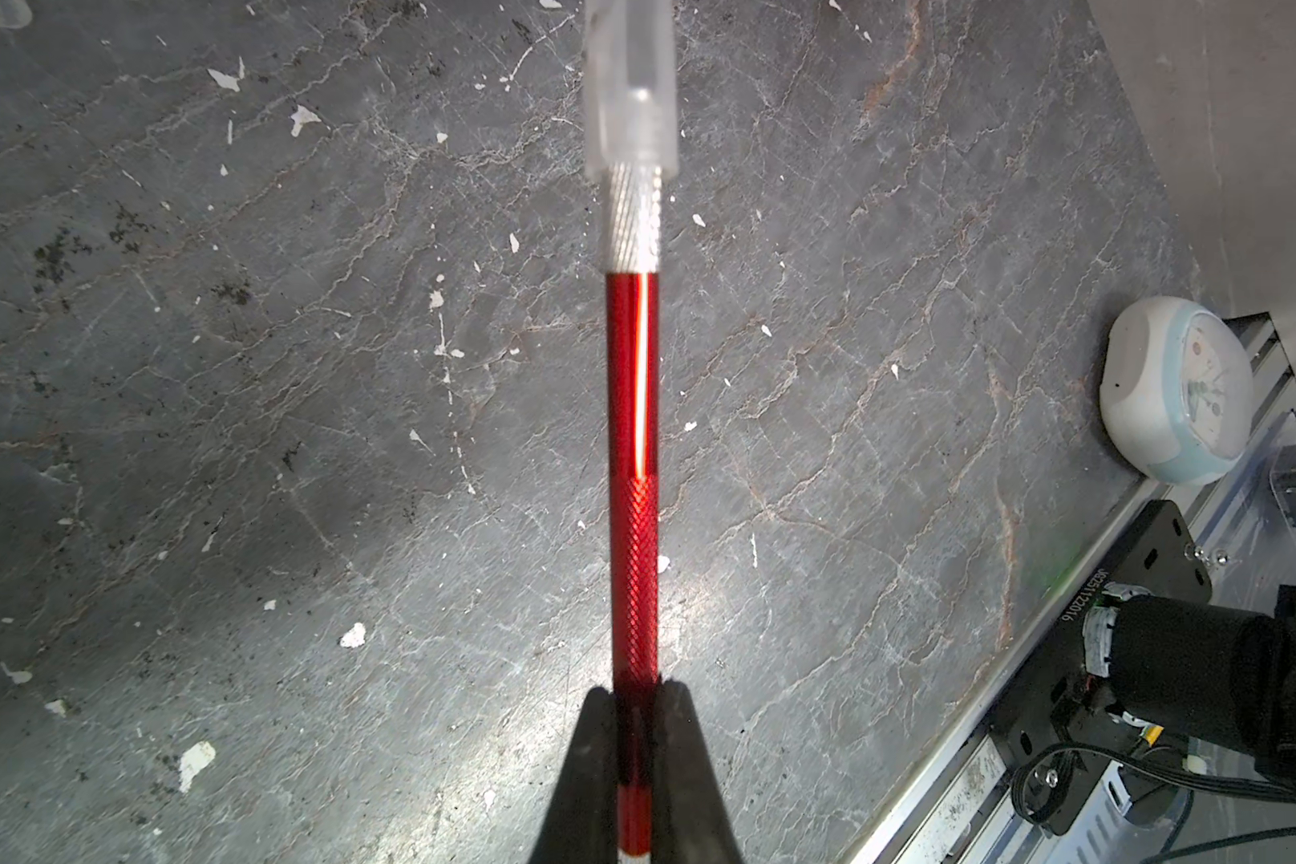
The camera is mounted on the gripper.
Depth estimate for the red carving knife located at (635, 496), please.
approximately 3.0 inches
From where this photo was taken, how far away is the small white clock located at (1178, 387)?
approximately 12.1 inches
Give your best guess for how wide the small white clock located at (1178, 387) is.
approximately 3.8 inches
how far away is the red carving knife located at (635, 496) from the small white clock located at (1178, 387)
approximately 15.2 inches
